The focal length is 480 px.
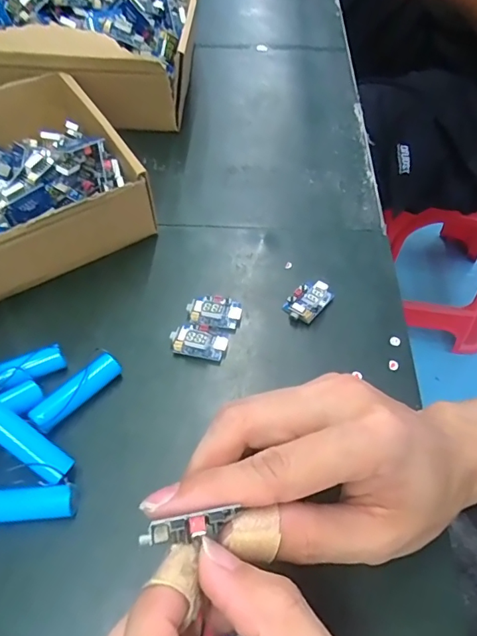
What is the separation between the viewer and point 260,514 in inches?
6.35

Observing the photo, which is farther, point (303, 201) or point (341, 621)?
point (303, 201)

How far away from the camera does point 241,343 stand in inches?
11.48

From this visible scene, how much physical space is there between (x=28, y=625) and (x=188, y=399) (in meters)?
0.119

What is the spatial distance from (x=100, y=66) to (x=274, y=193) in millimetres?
157

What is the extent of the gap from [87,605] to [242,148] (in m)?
0.327

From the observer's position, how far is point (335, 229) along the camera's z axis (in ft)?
1.119

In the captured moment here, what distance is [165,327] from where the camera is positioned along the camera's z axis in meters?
0.295

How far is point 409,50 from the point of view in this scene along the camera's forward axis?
2.343ft

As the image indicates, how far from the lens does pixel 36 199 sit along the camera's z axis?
0.965 ft

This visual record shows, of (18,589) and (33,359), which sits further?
(33,359)

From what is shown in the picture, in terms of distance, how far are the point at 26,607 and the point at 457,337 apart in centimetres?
105.7

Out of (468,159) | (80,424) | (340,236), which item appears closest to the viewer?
(80,424)

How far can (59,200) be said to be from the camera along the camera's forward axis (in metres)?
0.300

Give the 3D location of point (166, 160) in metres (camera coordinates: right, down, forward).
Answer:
(-0.058, -0.129, 0.389)

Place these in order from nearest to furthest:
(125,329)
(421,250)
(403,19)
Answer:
(125,329) → (403,19) → (421,250)

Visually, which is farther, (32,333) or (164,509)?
(32,333)

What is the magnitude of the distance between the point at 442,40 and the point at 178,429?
27.61 inches

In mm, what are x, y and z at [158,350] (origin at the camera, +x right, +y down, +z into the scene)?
(-46, 19, 286)

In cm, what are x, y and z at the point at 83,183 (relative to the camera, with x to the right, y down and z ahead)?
(-9.7, -8.6, 30.7)

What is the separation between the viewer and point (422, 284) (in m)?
1.248

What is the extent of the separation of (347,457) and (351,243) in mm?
203

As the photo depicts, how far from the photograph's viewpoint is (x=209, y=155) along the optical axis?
15.44 inches
